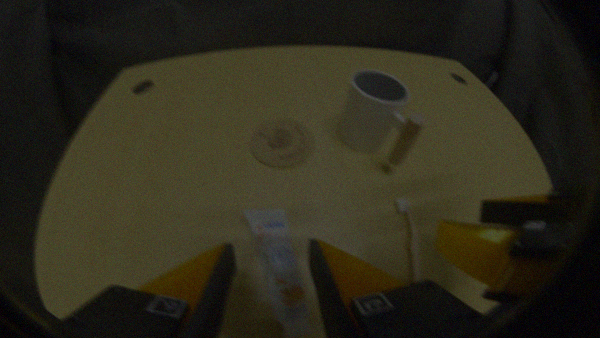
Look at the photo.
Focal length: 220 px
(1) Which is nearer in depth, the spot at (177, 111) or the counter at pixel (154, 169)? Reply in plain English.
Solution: the counter at pixel (154, 169)
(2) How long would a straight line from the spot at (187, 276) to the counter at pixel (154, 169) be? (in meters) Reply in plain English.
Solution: 0.242 m
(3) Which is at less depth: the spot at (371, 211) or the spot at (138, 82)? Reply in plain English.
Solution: the spot at (371, 211)
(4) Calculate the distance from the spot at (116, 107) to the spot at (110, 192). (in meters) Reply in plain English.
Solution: About 0.260 m apart.
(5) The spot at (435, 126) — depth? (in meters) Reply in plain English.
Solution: Its depth is about 0.367 m.
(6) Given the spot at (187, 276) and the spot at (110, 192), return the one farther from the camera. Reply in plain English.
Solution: the spot at (110, 192)
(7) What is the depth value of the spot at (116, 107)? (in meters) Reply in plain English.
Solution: That's 0.342 m.
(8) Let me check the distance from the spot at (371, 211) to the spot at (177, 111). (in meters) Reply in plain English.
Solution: That's roughly 0.377 m.
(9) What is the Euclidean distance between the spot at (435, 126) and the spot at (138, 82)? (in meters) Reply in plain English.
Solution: My estimate is 0.704 m.
